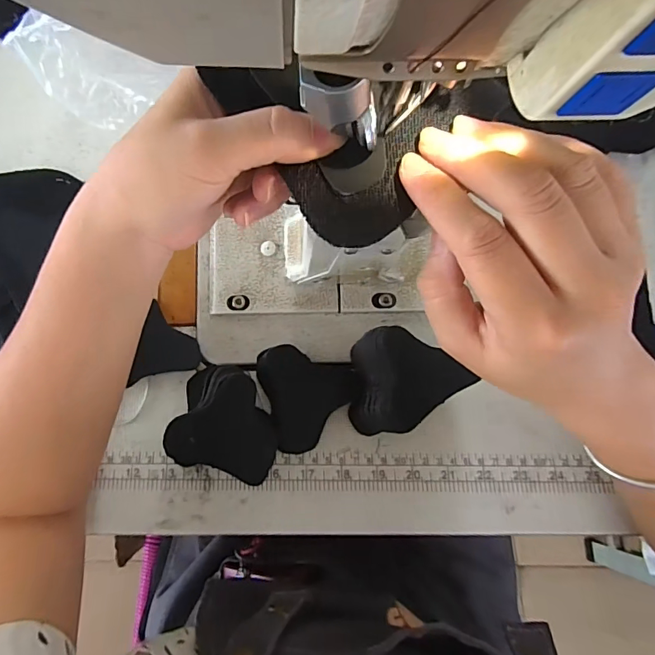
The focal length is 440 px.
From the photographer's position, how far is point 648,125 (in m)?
0.350

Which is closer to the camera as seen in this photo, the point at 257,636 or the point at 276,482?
the point at 257,636

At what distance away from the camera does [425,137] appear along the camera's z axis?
172mm

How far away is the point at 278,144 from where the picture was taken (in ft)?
0.513

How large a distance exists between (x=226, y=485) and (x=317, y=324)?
0.137 meters

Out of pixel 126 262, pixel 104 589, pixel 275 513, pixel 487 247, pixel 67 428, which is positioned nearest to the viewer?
pixel 487 247

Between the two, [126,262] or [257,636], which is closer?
[126,262]

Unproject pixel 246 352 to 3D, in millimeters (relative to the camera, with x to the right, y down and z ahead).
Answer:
(-65, 19, 344)

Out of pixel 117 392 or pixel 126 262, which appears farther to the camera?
pixel 117 392

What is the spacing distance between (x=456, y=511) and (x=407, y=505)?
0.112 ft

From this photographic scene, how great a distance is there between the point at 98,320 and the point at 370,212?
13.3 centimetres

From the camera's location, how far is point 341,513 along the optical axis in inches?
13.07

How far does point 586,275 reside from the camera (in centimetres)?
15.3

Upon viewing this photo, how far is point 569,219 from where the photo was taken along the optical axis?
148 mm

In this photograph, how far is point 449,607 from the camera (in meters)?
0.452

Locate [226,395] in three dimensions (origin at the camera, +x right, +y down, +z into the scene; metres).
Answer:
(-0.070, 0.045, 0.299)

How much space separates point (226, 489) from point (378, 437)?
118 mm

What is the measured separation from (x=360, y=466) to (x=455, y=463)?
7.0 centimetres

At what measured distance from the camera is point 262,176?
0.176 meters

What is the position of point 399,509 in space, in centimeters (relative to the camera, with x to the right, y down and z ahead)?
(5.0, 13.0, 33.4)

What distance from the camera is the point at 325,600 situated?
1.111ft

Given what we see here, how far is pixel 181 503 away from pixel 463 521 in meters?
0.201

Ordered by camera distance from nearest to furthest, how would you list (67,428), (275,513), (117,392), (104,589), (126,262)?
1. (126,262)
2. (67,428)
3. (117,392)
4. (275,513)
5. (104,589)
